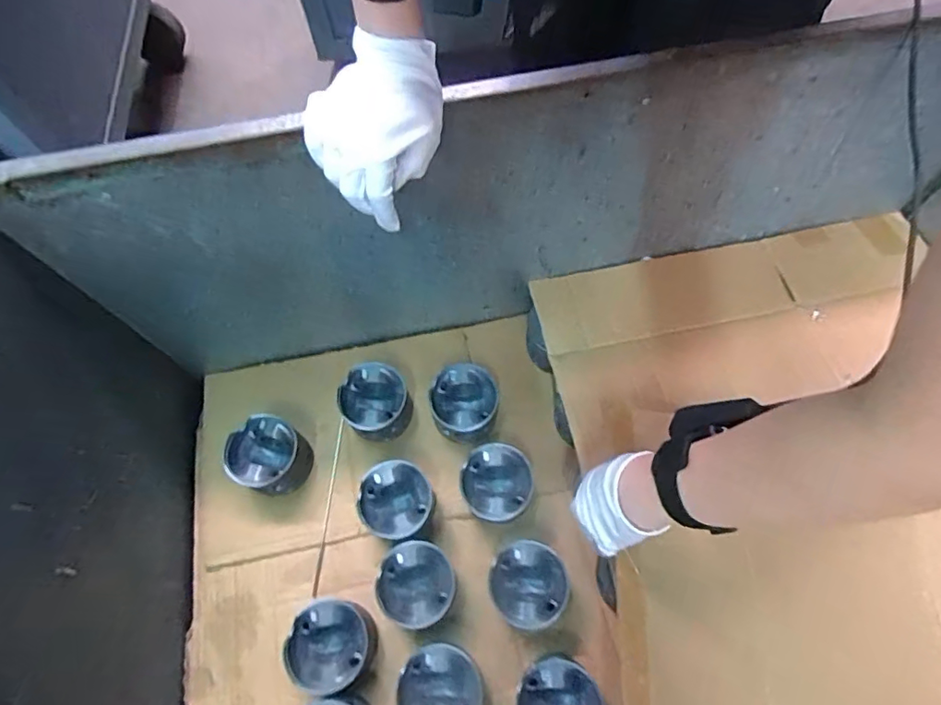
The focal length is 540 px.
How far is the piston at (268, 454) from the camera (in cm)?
69.3
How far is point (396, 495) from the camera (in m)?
0.635
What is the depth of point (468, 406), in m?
0.680
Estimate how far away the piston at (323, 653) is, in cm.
60.1
